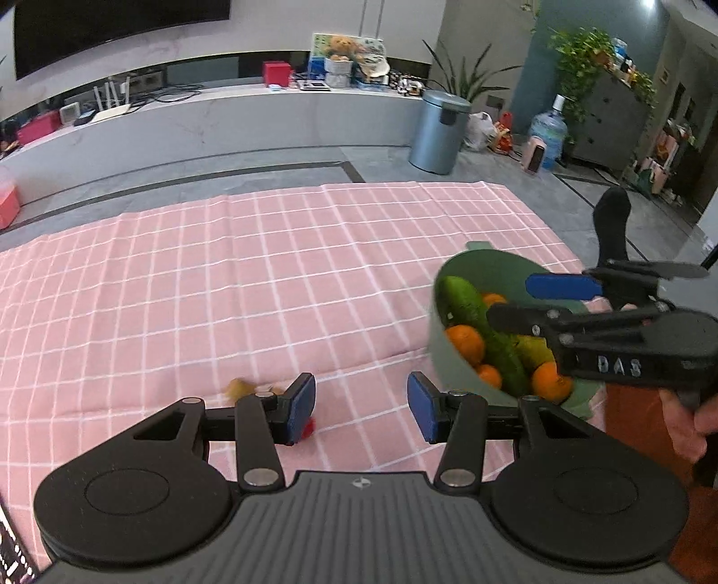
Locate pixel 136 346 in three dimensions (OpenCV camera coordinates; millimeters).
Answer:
(-236, 48, 295)

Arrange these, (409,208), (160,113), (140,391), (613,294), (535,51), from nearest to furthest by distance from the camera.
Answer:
(613,294) < (140,391) < (409,208) < (160,113) < (535,51)

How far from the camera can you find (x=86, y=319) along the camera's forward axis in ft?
0.986

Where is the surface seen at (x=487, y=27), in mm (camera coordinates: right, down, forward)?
(798, -1721, 1480)

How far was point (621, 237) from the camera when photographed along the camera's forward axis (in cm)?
45.0

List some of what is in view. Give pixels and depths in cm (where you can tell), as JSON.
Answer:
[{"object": "water jug", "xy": [550, 135]}, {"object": "metal bin", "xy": [438, 130], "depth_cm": 141.3}, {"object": "green bowl", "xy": [449, 355], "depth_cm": 26.3}, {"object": "pink checked cloth", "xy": [247, 279], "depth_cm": 38.2}, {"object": "yellow-green fruit", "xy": [534, 351], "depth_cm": 30.6}, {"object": "cucumber", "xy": [485, 328]}]

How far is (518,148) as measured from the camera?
2113 millimetres

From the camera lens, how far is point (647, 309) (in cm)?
12.2

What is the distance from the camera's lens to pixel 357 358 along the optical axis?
1.082 ft

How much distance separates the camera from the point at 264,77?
56.72 inches

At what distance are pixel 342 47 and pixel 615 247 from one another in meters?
1.610

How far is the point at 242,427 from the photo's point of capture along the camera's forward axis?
0.080 m

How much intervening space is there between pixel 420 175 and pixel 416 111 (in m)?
0.418

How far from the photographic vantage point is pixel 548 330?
157 mm

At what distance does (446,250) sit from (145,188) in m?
1.377

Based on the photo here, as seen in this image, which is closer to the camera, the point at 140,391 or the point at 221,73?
the point at 140,391

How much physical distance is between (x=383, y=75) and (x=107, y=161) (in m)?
1.494

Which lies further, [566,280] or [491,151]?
[491,151]
